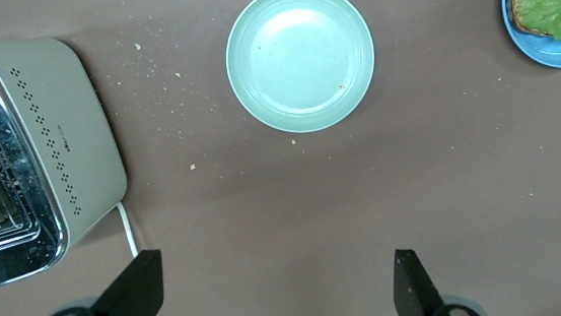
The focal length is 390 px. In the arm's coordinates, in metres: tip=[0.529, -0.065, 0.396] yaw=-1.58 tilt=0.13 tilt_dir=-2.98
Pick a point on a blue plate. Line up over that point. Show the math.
Blue plate: at (299, 46)
Going straight down, the gripper lands at: (290, 92)
Offset right in the image ≈ 0.014 m
Offset up in the image ≈ 0.063 m
Image right, in the arm's axes = (cos(yaw), sin(yaw)) = (cos(-1.58), sin(-1.58)) = (-0.009, -1.000)
Image up, in the arm's axes = (-sin(yaw), cos(yaw)) = (1.000, -0.009)
Move = offset right × image right + offset up × image up = 0.014 × (-0.009, -1.000) + 0.063 × (1.000, -0.009) = (0.063, -0.015) m
Goal = tip + move = (0.529, -0.065) + (0.063, -0.015) = (0.592, -0.080) m
Distance to move = √(0.063² + (-0.015)²) = 0.065 m
Lined up already (within 0.02 m)? 0.065 ≥ 0.02, so no
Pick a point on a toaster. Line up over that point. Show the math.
Toaster: at (50, 166)
Going straight down, the gripper lands at: (290, 92)
Offset right in the image ≈ -0.246 m
Offset up in the image ≈ -0.041 m
Image right, in the arm's axes = (cos(yaw), sin(yaw)) = (cos(-1.58), sin(-1.58)) = (-0.009, -1.000)
Image up, in the arm's axes = (-sin(yaw), cos(yaw)) = (1.000, -0.009)
Move = offset right × image right + offset up × image up = -0.246 × (-0.009, -1.000) + (-0.041) × (1.000, -0.009) = (-0.039, 0.246) m
Goal = tip + move = (0.529, -0.065) + (-0.039, 0.246) = (0.490, 0.181) m
Distance to move = √((-0.039)² + 0.246²) = 0.249 m
Lined up already (within 0.02 m)? 0.249 ≥ 0.02, so no
